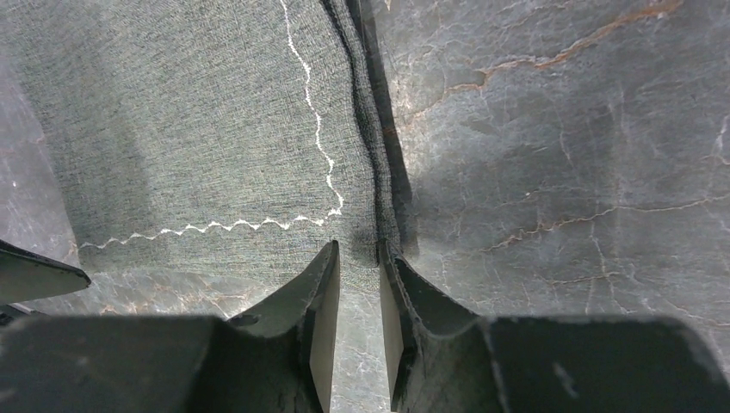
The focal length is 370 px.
(1) So how far away from us is the surface at (657,171) in this picture, in millimetres? Digits only.
Solution: 113
(2) which one is more distant the surface at (680,177) or the surface at (55,232)
Solution: surface at (55,232)
(3) Does the gap between the lens and the surface at (373,155) exceed 400 mm? Reply YES or NO.
Solution: NO
(4) What depth would a depth sensor at the camera report for the surface at (495,40), in millimetres? Digits only.
Solution: 121
(5) Say whether the surface at (596,48) sits closer to the lens than the surface at (244,244) does. Reply YES or NO.
Solution: YES
(6) Q: distance between the surface at (55,232) and the surface at (495,40), in millimetres? Digits only.
Solution: 392
